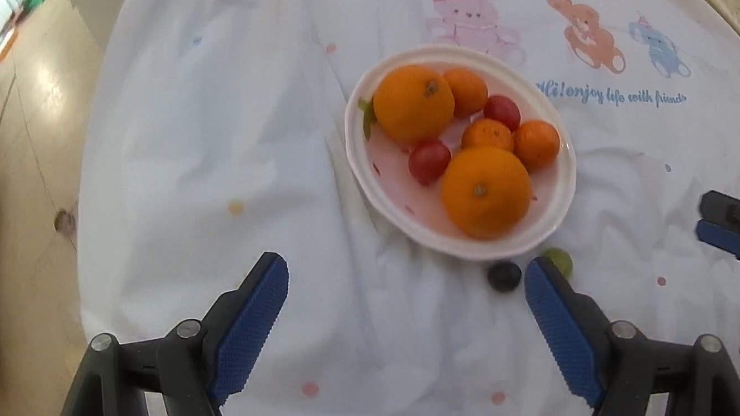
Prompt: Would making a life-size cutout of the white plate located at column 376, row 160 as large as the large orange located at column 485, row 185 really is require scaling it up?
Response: No

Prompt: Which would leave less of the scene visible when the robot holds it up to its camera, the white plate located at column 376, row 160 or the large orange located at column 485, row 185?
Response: The white plate

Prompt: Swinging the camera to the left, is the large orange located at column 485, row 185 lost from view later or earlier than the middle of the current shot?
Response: Earlier

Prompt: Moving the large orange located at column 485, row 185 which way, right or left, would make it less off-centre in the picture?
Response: Left

